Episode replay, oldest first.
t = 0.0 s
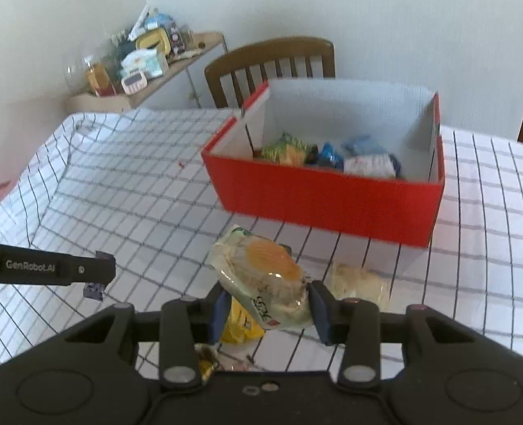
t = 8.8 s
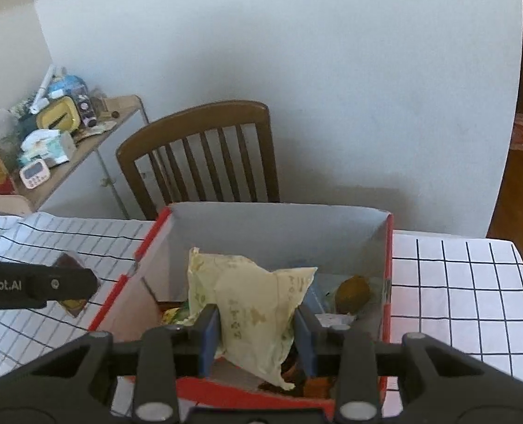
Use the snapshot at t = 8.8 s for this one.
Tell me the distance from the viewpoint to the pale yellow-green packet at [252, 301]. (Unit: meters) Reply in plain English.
Roughly 0.133 m from the viewpoint.

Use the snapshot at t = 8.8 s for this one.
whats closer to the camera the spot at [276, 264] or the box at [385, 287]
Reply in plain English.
It's the box at [385, 287].

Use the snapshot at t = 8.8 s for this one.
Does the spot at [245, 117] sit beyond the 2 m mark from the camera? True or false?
False.

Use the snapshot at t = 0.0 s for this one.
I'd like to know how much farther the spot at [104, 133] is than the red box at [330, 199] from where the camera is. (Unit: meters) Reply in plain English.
Roughly 0.418 m.

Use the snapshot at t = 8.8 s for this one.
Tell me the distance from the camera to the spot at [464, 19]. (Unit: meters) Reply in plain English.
Somewhere near 0.749 m.

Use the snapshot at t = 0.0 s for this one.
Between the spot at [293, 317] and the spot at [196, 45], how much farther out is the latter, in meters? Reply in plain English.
Estimated 0.973 m.

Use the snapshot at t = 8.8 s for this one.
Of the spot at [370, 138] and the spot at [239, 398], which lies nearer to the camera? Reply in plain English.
It looks like the spot at [239, 398] is nearer.

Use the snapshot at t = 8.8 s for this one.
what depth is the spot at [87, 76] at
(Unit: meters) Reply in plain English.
Its depth is about 1.110 m.

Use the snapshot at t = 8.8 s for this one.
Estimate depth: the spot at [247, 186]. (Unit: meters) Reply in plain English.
About 1.114 m from the camera.

